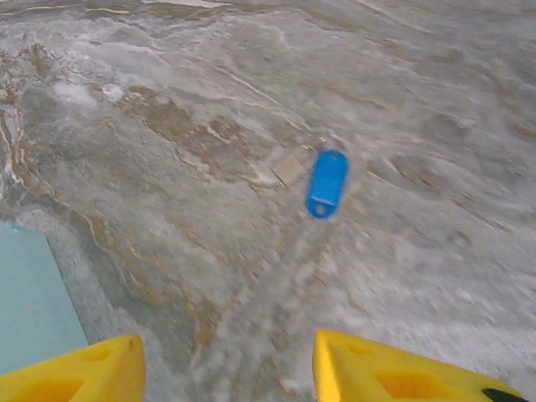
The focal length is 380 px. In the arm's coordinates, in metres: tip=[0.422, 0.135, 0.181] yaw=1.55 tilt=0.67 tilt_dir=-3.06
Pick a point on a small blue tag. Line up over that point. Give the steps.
Small blue tag: at (326, 181)
Spot straight below the gripper: (247, 315)
Gap right in the picture ≈ 0.057 m
Gap up in the picture ≈ 0.089 m
Picture right, in the arm's axes = (cos(yaw), sin(yaw)) = (cos(1.55), sin(1.55)) = (0.021, 1.000)
Picture up, in the arm's axes = (-sin(yaw), cos(yaw)) = (-1.000, 0.021)
Move = gap right · picture right + gap up · picture up = 0.057 · (0.021, 1.000) + 0.089 · (-1.000, 0.021) = (-0.088, 0.059) m
New position = tip + move = (0.422, 0.135) + (-0.088, 0.059) = (0.334, 0.194) m
Distance to move = √((-0.088)² + 0.059²) = 0.106 m
Already lined up (within 0.02 m)? 0.106 ≥ 0.02, so no
